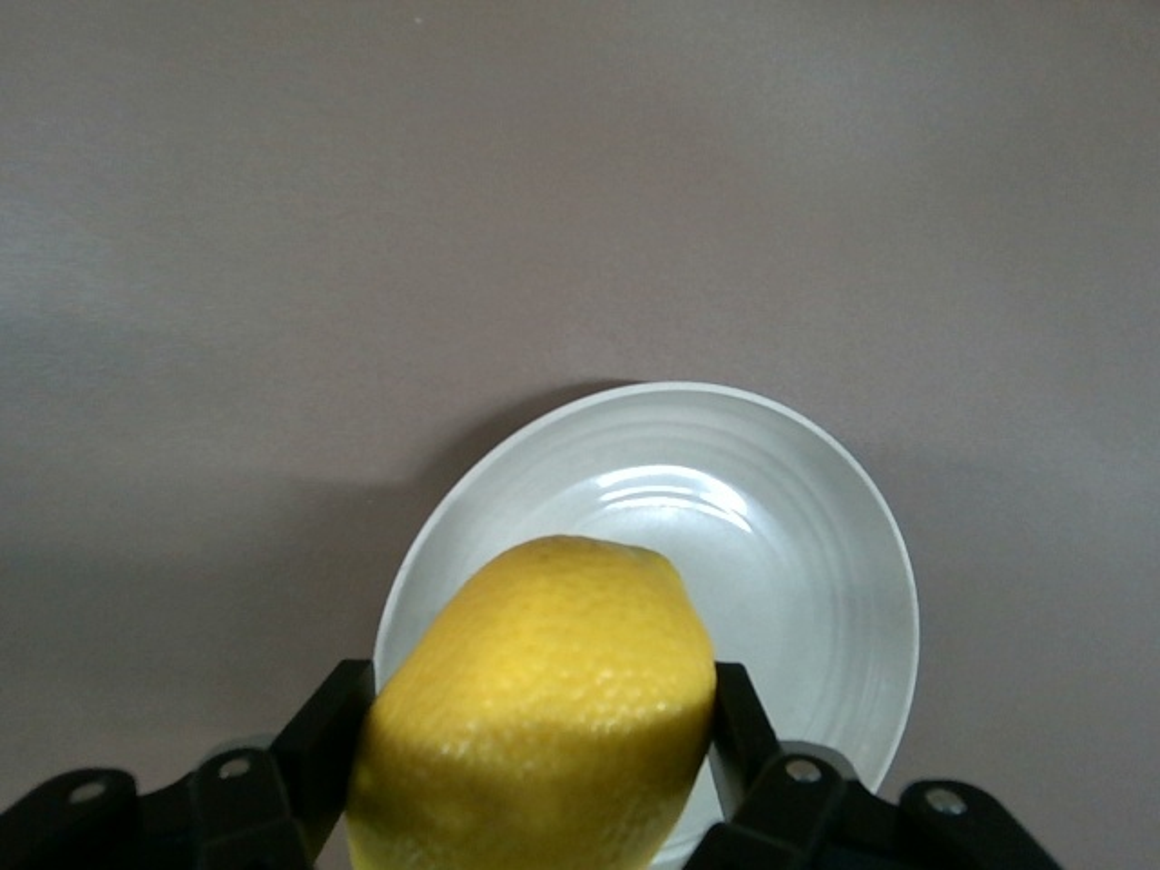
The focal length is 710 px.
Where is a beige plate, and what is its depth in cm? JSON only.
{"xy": [818, 542], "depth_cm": 26.3}
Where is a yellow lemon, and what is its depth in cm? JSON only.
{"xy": [542, 707], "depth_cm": 11.6}
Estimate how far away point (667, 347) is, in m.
0.26
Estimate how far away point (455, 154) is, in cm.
23.0
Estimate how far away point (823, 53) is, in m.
0.26
